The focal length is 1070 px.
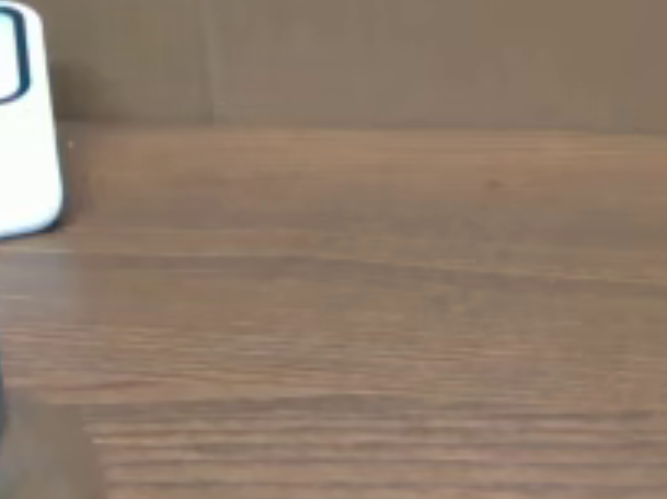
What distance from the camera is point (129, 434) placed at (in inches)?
15.77

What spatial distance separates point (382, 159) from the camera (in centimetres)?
59.8

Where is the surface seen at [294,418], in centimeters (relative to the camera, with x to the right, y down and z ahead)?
(-1.5, 6.2, 40.5)

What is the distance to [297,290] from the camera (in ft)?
1.59

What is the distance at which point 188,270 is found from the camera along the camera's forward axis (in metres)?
0.50

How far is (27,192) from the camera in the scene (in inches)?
20.53

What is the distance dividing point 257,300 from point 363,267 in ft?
0.17

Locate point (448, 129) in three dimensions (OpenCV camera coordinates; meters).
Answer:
(0.068, -0.072, 0.631)

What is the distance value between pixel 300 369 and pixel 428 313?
0.217 ft

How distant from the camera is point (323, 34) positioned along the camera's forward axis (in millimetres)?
613

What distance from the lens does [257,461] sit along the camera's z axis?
1.266ft

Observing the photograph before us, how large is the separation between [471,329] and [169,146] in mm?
252

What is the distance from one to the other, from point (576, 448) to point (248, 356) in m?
0.14

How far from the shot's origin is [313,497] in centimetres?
37.0

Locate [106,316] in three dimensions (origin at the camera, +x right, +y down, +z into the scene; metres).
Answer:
(-0.100, 0.029, 0.470)

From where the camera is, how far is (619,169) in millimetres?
579

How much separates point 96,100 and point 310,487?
36.3cm

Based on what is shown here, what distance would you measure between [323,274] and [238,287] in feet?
0.13
